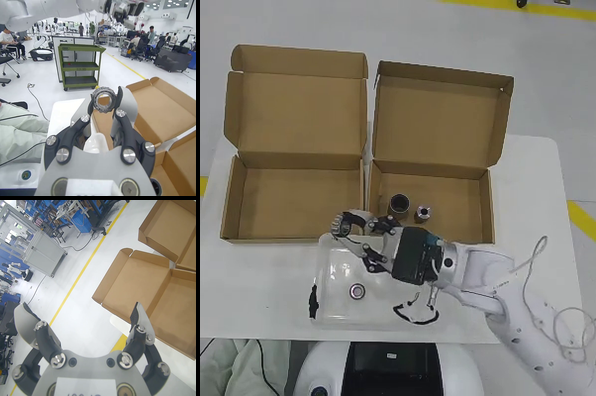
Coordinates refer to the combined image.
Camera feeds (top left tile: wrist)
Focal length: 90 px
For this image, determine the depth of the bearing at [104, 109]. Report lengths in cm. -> Around 12.9 centimeters.
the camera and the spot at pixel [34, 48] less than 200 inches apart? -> yep
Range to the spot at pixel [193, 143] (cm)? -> Close to 26.3 centimeters.
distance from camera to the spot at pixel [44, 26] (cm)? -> It's about 257.5 centimeters away.
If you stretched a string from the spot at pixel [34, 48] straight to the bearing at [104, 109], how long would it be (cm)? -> About 370.7 centimeters.
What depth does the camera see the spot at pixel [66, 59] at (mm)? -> 1621 millimeters, roughly.
